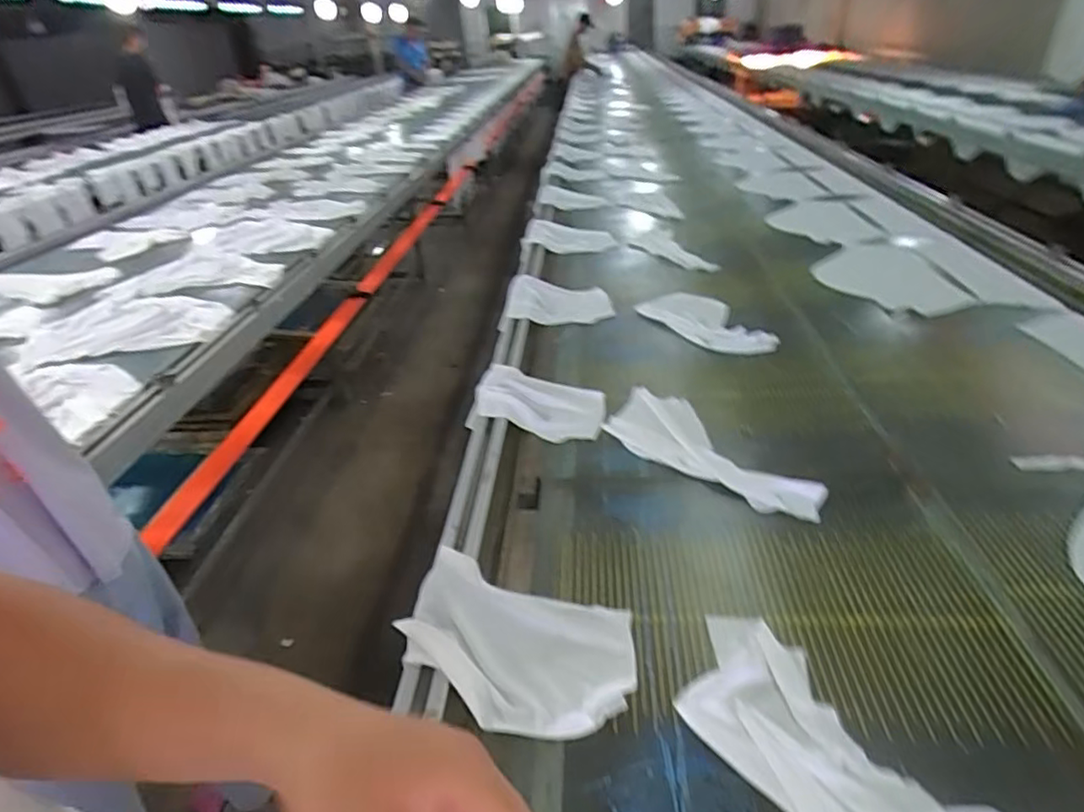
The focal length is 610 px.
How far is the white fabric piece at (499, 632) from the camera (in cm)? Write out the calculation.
Edge pixels: (393, 623), (626, 706)
True span ~ 27.2 cm
Span in pixels = sqrt((626 - 393)**2 + (706 - 623)**2) = 247 px
Distance from the camera = focal length * true span / span in pixels = 610 * 27.2 / 247 = 67.2 cm
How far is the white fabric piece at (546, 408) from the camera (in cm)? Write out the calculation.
Edge pixels: (475, 388), (602, 424)
True span ~ 23.8 cm
Span in pixels = sqrt((602 - 475)**2 + (424 - 388)**2) = 132 px
Distance from the camera = focal length * true span / span in pixels = 610 * 23.8 / 132 = 110.0 cm
